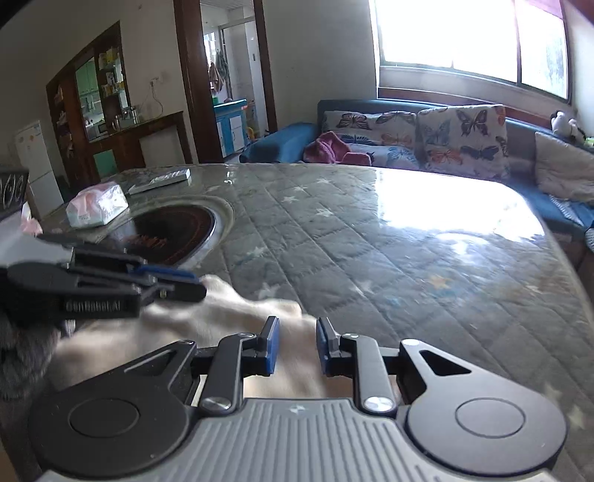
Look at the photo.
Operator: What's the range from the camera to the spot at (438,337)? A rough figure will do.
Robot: The depth is 20 cm.
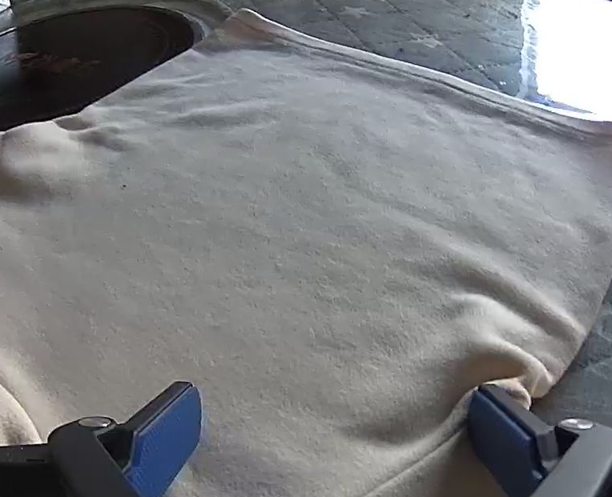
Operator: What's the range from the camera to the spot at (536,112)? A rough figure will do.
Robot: The depth is 31 cm.
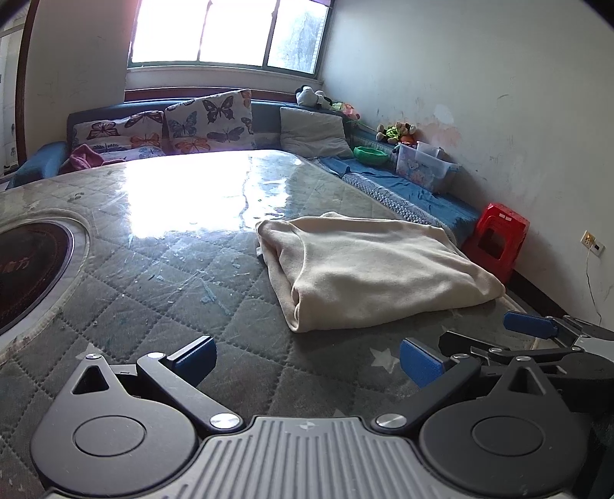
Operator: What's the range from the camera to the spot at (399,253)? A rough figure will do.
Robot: The depth is 32 cm.
